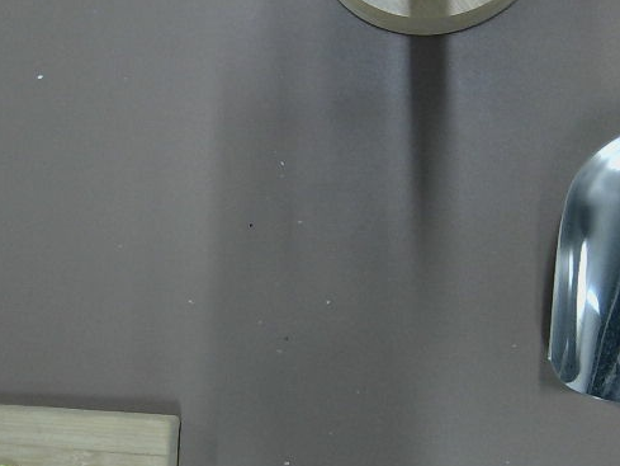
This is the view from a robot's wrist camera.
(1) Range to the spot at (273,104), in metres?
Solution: around 0.378 metres
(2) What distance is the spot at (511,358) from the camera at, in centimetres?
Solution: around 33.3 centimetres
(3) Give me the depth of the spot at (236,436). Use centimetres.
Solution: around 34.9 centimetres
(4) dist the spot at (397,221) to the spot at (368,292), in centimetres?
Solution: around 4.6 centimetres
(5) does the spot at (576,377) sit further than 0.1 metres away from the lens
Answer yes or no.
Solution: yes
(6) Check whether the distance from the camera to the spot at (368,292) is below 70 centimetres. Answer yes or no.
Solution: yes
